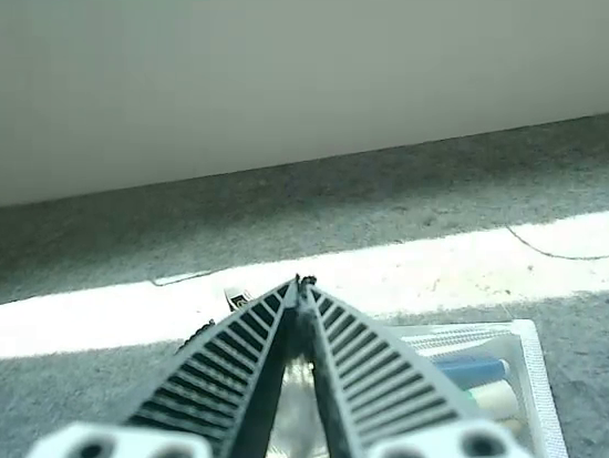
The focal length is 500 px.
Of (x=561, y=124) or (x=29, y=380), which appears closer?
(x=29, y=380)

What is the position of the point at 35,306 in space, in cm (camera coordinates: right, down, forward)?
(-22.3, 6.4, 42.6)

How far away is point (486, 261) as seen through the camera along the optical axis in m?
0.385

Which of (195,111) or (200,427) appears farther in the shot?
(195,111)

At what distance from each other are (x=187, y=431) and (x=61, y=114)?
19.56 inches

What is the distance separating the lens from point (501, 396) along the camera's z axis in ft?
0.902

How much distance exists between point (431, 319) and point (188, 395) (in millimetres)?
281

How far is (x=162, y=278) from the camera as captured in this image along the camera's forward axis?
1.407 feet

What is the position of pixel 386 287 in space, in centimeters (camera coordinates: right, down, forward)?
(6.3, 4.4, 38.0)

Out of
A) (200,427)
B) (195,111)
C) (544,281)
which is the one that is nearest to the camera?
(200,427)

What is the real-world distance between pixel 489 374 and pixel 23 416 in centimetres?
30.0

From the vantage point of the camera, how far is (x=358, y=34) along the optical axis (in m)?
0.466

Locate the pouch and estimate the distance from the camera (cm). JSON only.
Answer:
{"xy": [533, 393], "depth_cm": 27.1}

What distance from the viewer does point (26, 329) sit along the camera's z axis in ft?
1.335

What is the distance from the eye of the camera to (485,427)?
0.077 m

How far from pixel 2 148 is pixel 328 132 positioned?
1.106ft

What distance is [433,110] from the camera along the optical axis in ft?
1.696

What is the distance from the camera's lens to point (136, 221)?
504 mm
